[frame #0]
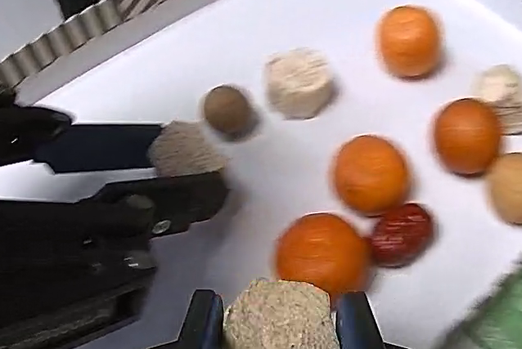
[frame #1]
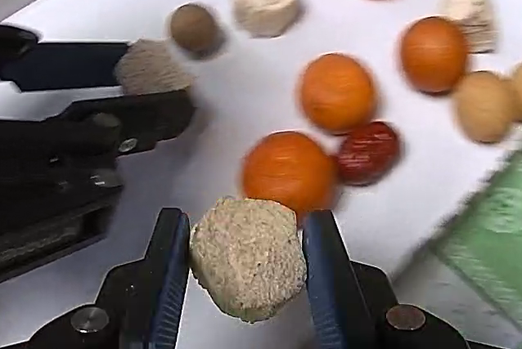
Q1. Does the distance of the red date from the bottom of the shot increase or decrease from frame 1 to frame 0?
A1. decrease

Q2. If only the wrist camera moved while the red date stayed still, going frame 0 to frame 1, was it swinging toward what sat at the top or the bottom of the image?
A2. the bottom

